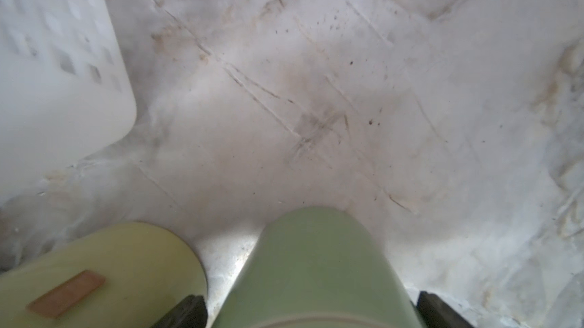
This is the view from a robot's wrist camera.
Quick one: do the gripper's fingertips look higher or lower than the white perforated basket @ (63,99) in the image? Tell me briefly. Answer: In the image, the gripper's fingertips appear lower than the white perforated basket @ (63,99).
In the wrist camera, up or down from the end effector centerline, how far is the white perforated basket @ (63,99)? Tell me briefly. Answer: You need 7.6 centimeters up.
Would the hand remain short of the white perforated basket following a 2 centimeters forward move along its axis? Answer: no
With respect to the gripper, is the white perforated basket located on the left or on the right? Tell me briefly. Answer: Left.
